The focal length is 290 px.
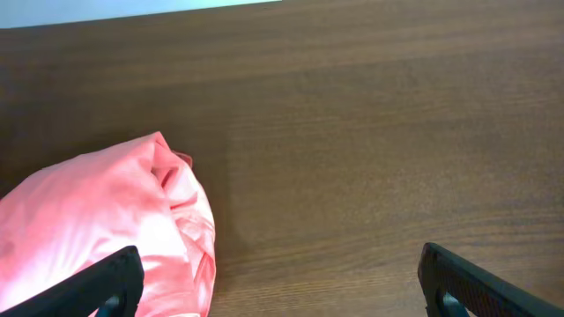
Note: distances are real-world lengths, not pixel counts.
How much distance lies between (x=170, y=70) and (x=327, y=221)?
0.311 m

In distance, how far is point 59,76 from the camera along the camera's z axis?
0.422 m

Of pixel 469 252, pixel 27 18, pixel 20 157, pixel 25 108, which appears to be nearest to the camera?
pixel 469 252

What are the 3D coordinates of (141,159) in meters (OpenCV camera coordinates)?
(-0.126, 0.001, 0.255)

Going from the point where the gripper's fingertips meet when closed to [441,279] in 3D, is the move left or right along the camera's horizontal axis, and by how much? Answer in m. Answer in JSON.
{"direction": "right", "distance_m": 0.047}

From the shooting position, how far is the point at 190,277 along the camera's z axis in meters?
0.263

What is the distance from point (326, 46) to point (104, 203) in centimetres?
35.5

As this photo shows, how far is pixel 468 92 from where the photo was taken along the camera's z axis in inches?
15.47

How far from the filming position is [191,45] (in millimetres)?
437

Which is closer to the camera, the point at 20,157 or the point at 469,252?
the point at 469,252

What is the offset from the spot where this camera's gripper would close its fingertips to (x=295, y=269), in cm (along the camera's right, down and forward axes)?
(1.5, 8.5, 21.4)

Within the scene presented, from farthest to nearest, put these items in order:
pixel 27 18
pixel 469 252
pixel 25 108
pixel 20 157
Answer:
pixel 27 18
pixel 25 108
pixel 20 157
pixel 469 252

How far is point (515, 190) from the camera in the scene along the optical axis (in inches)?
13.28

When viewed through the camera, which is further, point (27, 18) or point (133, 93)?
point (27, 18)

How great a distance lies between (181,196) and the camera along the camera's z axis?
301 mm

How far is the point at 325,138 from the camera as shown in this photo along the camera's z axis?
14.56 inches

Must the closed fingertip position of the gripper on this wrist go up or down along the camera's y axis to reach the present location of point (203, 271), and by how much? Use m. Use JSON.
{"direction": "down", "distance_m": 0.082}

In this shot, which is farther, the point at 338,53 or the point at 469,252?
the point at 338,53

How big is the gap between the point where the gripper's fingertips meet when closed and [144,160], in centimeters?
20.5

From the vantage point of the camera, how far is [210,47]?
0.436 m

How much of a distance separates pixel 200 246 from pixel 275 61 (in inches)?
10.88

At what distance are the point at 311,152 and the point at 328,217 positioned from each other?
0.084m

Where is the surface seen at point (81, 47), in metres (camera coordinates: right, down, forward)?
(-0.315, -0.175, 0.443)

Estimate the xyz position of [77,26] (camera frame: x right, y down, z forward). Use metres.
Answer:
(-0.335, -0.216, 0.461)

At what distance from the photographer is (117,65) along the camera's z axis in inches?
16.80

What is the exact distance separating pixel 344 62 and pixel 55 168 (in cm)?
37.0

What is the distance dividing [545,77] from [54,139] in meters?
0.684
